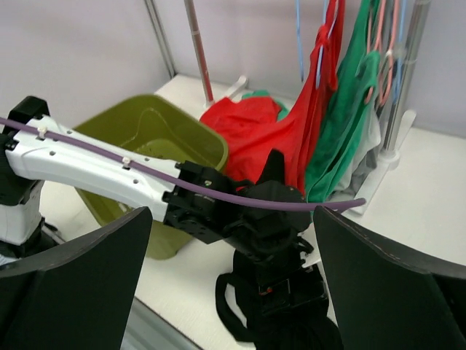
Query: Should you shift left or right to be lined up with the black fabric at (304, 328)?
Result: right
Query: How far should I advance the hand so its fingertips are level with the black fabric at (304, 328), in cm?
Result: 1.5cm
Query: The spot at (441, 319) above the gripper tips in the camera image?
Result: no
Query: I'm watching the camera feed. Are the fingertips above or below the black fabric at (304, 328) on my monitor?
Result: above
